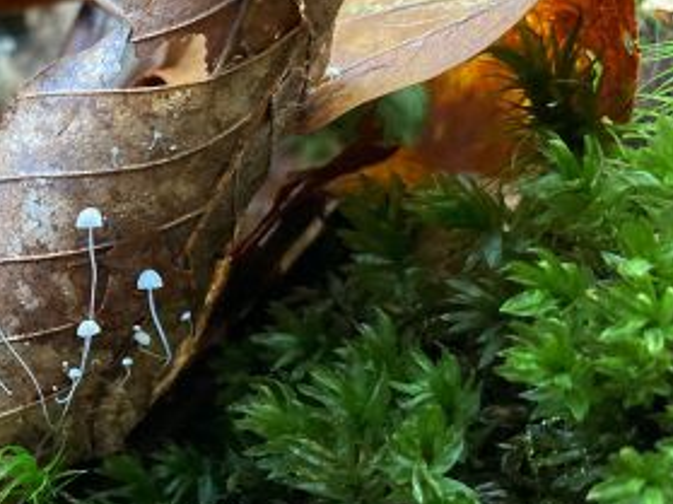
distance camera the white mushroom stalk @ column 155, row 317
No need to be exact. 7 inches
